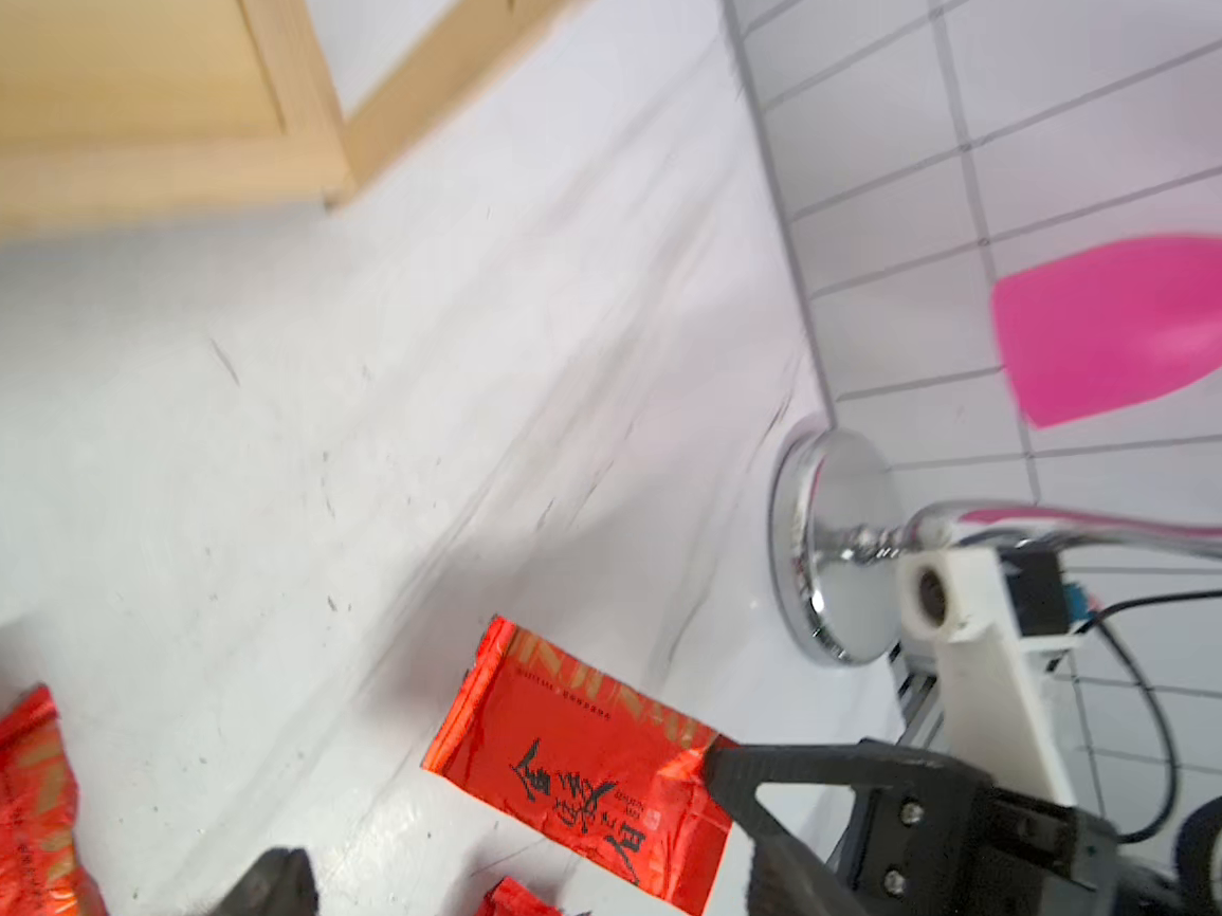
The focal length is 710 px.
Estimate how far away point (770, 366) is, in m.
0.463
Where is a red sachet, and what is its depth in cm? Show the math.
Pixel: (559, 745)
Endpoints: (459, 691), (727, 836)
Size in pixels = √((727 - 459)² + (836 - 691)²) = 305 px
Real size ≈ 9.6 cm
Distance = focal length · real size / size in pixels = 710 · 9.6 / 305 = 22.3 cm
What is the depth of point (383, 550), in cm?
26.7
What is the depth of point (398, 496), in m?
0.273
